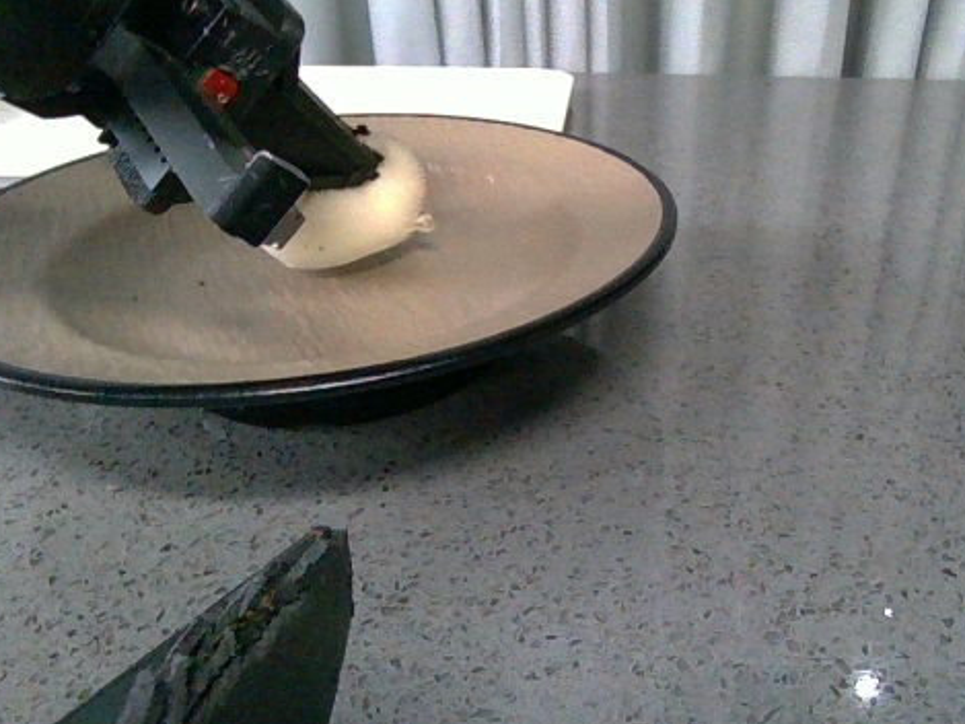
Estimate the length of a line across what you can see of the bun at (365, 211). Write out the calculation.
Real size ≈ 5.6 cm
Opposite edges: (299, 268), (420, 166)
Size in the image = sqrt((420 - 299)^2 + (268 - 166)^2) = 158 px
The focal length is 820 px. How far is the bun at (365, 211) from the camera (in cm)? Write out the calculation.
Depth = focal length * real size / size in the image = 820 * 5.6 / 158 = 29.1 cm
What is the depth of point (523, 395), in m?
0.263
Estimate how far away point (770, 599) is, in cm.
18.5
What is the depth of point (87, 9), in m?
0.196
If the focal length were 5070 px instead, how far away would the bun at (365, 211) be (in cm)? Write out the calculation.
Depth = focal length * real size / size in the image = 5070 * 5.6 / 158 = 179.7 cm
